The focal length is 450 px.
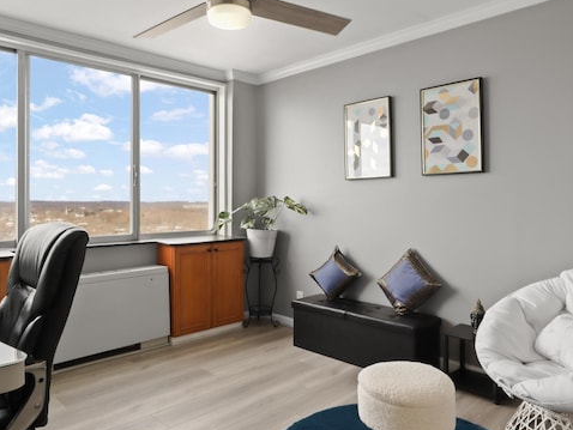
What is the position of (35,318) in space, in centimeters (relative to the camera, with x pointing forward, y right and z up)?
(153, -86, -35)

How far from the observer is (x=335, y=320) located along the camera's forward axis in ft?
11.9

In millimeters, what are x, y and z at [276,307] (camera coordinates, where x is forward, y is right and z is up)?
(4862, -114, -986)

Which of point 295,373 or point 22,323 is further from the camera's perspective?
point 295,373

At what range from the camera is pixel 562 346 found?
243cm

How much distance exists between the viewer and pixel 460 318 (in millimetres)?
3439

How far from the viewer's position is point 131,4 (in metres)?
3.10

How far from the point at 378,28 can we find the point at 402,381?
9.01ft

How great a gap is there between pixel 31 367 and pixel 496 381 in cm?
211

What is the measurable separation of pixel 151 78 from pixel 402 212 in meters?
2.68

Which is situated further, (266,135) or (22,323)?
(266,135)

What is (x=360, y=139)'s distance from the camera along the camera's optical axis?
407 cm

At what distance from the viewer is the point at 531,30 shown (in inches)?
122

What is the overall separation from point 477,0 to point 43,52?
3296 mm

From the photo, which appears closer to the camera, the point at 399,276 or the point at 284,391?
the point at 284,391

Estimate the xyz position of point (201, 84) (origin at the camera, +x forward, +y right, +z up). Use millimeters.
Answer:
(4722, -890, 1372)

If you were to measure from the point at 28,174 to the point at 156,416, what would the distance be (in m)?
2.16

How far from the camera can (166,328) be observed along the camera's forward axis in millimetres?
4011

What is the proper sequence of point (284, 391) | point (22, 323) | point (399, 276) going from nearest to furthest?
point (22, 323)
point (284, 391)
point (399, 276)

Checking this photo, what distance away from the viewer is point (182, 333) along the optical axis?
4.12m

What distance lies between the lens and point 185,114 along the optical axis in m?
4.68

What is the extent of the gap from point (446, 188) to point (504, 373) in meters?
1.59

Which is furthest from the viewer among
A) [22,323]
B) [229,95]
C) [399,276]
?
[229,95]
